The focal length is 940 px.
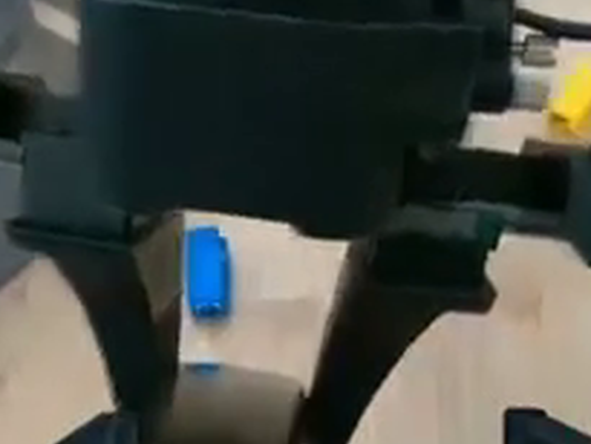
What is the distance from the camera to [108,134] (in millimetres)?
133

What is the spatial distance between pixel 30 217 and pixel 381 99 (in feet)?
0.292

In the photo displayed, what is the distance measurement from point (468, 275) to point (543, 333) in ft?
0.701

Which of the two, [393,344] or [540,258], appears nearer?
[393,344]

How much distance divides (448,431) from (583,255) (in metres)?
0.196

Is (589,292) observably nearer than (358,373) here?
No

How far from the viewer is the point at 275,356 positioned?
397 mm

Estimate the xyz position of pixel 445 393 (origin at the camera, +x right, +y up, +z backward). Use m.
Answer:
(0.059, -0.069, -0.373)

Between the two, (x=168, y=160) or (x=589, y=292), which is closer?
(x=168, y=160)

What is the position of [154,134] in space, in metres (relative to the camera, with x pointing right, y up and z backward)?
(-0.020, 0.012, -0.131)

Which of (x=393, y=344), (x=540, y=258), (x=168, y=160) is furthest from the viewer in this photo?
(x=540, y=258)

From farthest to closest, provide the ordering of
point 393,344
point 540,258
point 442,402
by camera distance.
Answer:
point 540,258
point 442,402
point 393,344

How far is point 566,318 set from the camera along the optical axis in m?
0.389

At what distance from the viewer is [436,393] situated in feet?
1.227

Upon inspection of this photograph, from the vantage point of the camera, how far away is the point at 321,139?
0.430 ft

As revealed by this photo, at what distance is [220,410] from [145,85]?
66 mm

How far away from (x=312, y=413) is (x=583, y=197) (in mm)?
72

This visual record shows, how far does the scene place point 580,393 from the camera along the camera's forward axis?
366mm

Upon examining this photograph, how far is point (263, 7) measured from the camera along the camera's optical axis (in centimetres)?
12.6

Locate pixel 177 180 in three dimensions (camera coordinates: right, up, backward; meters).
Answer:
(-0.017, 0.006, -0.134)

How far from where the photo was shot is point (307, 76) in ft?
0.418

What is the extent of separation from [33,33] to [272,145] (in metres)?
0.420

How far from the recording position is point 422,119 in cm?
12.9
